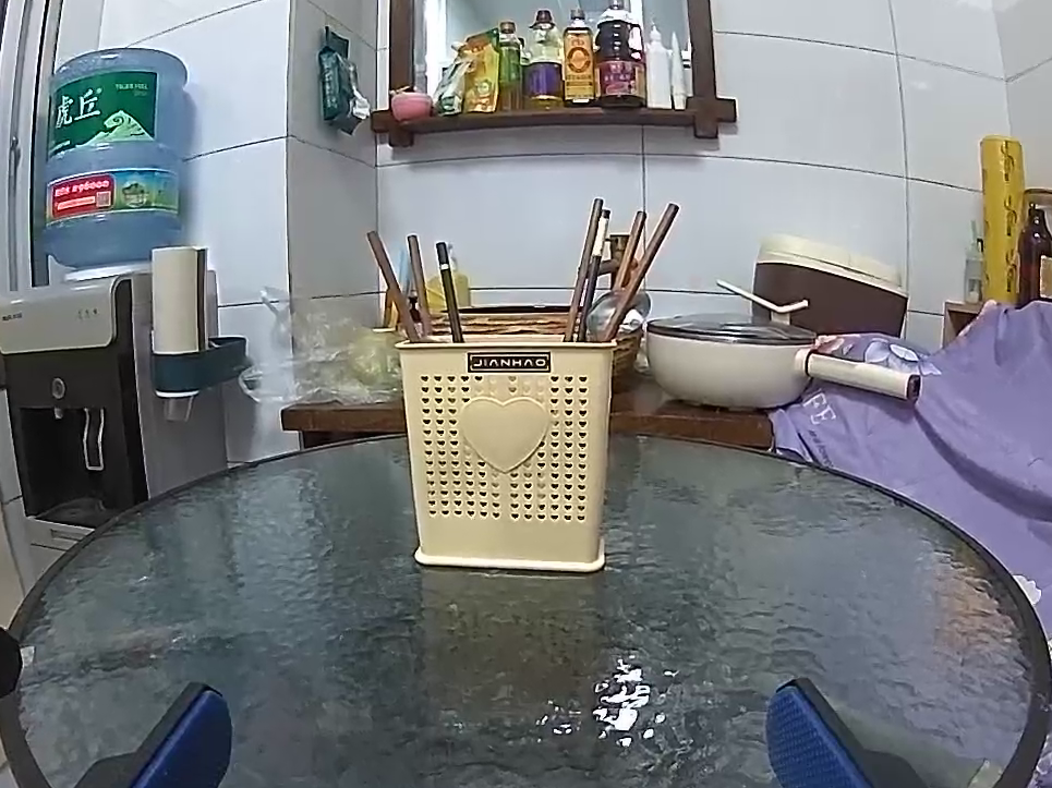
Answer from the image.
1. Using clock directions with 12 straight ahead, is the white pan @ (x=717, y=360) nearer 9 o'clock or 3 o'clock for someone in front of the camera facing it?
9 o'clock
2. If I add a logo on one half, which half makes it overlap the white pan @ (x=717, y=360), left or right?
Right
